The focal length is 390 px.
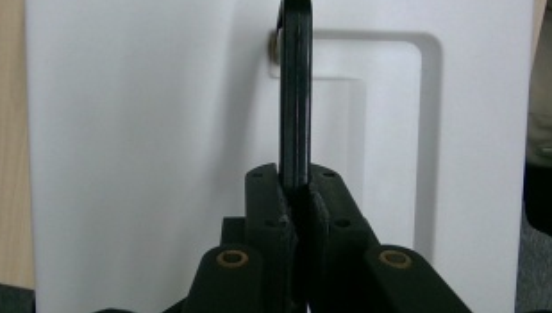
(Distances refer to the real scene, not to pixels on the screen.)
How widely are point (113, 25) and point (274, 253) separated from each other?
112 mm

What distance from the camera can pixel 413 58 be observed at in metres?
0.166

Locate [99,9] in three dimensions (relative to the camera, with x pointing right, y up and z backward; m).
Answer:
(-0.065, 0.054, -0.141)

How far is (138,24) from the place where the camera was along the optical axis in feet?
0.471

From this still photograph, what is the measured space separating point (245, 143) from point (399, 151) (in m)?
0.066

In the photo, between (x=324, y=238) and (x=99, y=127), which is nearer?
(x=324, y=238)

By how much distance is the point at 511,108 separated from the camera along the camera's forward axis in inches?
6.52

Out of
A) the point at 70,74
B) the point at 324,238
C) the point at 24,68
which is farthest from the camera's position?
the point at 24,68

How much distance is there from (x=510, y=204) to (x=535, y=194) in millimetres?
455

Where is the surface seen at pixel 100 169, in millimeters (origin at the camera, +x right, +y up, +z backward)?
(-71, -5, -153)

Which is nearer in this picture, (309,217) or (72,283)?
(309,217)

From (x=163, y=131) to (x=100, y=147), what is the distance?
0.086 ft

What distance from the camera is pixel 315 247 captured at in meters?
0.082

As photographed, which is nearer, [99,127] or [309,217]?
[309,217]

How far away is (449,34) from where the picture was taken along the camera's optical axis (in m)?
0.156

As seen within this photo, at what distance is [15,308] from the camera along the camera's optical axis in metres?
1.038

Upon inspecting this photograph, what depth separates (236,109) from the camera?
0.155 m

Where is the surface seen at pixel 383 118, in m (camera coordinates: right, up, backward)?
(0.045, 0.016, -0.167)

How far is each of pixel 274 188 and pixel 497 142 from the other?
0.392ft

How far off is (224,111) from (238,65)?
1.9 cm

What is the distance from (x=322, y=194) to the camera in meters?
0.089

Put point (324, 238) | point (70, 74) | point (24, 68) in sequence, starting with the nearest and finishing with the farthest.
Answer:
point (324, 238)
point (70, 74)
point (24, 68)

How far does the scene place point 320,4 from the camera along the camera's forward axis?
14.8 cm
